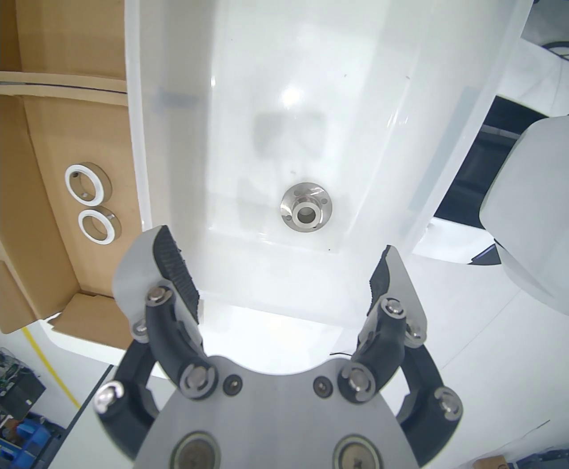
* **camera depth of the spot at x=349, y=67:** 174 mm
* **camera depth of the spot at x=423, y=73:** 170 mm
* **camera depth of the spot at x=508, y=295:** 1128 mm
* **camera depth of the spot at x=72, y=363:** 1944 mm
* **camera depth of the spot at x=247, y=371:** 61 mm
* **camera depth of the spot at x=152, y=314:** 72 mm
